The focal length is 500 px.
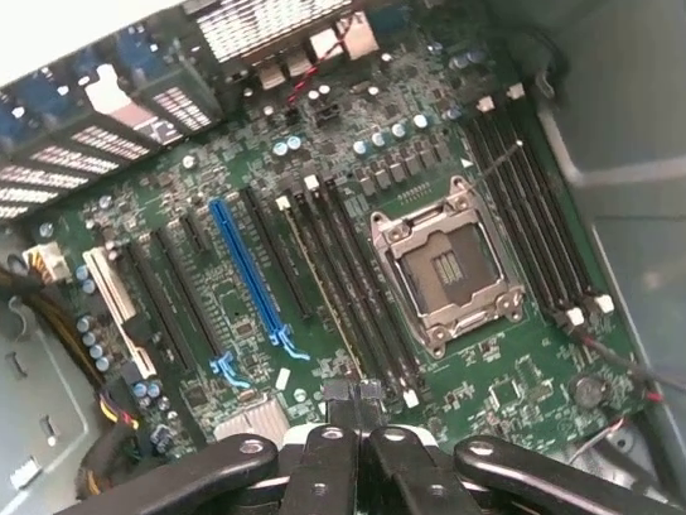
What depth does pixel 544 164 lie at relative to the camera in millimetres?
326

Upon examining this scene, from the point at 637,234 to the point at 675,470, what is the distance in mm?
195

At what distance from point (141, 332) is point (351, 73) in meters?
0.206

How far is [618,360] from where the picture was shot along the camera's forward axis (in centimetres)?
29.4

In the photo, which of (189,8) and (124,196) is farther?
(124,196)

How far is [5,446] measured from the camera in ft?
0.736

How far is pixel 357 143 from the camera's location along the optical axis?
0.308m

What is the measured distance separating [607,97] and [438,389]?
0.199 metres

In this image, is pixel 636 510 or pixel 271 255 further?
pixel 271 255

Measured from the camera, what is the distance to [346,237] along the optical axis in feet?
1.050

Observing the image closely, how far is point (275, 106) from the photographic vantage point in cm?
31.0

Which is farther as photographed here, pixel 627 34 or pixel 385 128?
pixel 385 128

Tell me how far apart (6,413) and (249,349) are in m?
0.136

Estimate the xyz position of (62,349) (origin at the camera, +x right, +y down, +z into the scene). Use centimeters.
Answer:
(-17.4, 5.7, 29.9)

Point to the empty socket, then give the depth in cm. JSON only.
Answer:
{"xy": [440, 268], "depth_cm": 32.5}

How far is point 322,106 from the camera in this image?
313 mm

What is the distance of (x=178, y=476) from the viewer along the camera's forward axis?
89mm

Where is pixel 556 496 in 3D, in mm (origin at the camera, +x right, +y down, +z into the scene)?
(37, 42, 88)
